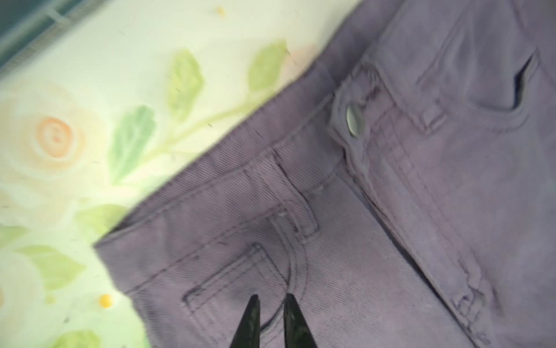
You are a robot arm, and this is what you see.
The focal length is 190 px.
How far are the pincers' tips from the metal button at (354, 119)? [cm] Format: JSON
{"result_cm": 9.4}

